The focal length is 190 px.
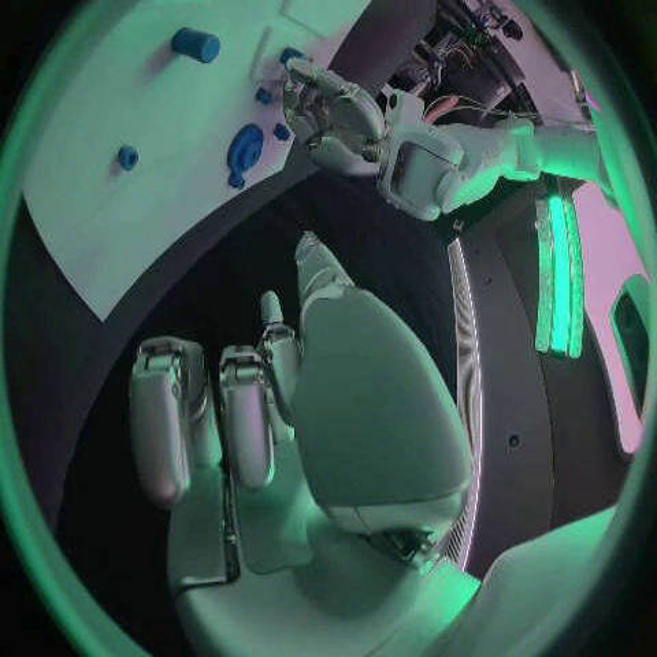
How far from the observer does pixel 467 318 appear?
160.3 centimetres

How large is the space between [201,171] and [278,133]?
0.142 metres

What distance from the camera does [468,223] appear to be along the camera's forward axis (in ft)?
6.941

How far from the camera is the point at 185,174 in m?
0.143

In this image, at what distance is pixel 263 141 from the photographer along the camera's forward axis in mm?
226

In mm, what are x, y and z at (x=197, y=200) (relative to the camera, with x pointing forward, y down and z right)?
(190, -136, -166)

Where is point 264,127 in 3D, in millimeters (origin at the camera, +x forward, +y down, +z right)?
(204, -236, -86)

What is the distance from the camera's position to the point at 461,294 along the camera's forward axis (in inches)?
71.28

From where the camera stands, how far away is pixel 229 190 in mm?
241

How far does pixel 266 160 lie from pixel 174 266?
215 mm

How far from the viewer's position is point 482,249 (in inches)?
70.98

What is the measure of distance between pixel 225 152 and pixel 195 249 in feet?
0.508

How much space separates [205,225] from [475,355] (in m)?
2.022

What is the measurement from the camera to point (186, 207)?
0.179 metres

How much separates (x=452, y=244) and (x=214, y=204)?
3.243m

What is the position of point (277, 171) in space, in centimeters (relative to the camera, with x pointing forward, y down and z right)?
(33.9, -27.1, -9.9)

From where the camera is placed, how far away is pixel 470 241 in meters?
2.059
